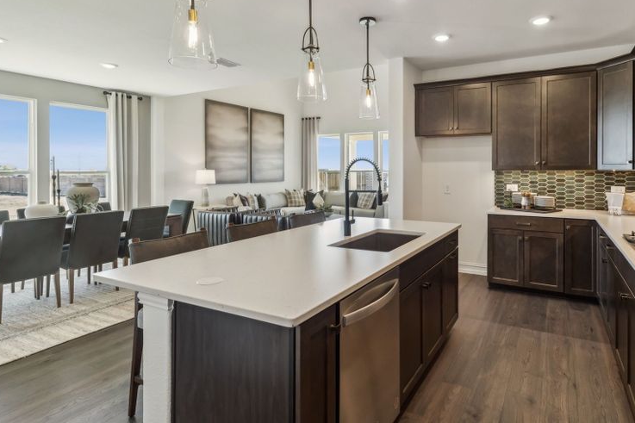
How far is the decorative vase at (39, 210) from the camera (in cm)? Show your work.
Endpoints: (24, 211), (58, 209)
True size ~ 34.5 cm
Apparent size = sqrt((58 - 24)**2 + (211 - 209)**2) = 34 px
Focal length ~ 370 px
Distance = focal length * true size / apparent size = 370 * 34.5 / 34 = 375.4 cm
